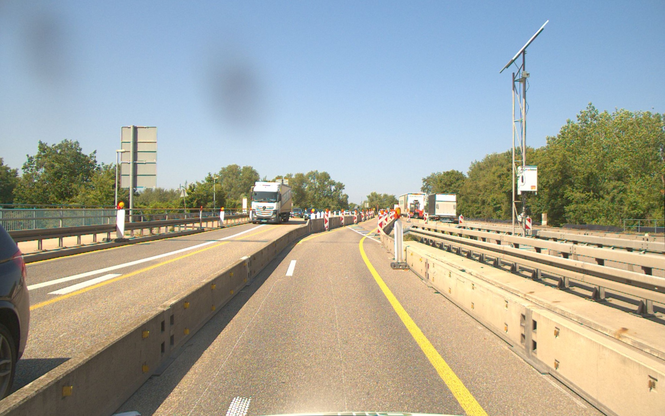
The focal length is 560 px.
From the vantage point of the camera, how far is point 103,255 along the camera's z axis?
17.2 metres

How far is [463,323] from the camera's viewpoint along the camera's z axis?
7.70 metres

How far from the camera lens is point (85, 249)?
1798 centimetres

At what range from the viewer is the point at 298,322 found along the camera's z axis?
24.5 feet

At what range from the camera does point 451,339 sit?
6.71 meters

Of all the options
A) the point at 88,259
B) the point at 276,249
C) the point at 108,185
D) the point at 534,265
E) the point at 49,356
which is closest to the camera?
the point at 49,356

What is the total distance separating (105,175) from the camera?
44031 mm

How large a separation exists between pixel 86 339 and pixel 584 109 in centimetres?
6041

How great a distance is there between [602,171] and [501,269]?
155 ft

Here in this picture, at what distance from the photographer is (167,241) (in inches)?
952

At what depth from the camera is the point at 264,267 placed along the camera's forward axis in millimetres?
13787

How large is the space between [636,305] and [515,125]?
9616 mm

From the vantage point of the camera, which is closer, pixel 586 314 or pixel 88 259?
pixel 586 314

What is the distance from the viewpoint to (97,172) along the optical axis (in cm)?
5016

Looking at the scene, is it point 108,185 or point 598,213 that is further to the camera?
point 598,213

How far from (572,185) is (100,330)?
59.9 m

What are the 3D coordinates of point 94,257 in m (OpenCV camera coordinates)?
(-7.12, 1.46, 16.31)

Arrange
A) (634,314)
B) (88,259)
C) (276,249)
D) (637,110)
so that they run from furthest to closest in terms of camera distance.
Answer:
1. (637,110)
2. (276,249)
3. (88,259)
4. (634,314)

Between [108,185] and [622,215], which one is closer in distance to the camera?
[108,185]

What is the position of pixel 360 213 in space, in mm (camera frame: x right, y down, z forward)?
(3042, 1189, 75657)

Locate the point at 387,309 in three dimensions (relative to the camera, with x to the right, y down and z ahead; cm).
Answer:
(75, 153, 855)

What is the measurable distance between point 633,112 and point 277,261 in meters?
50.0

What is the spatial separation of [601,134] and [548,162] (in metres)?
7.33
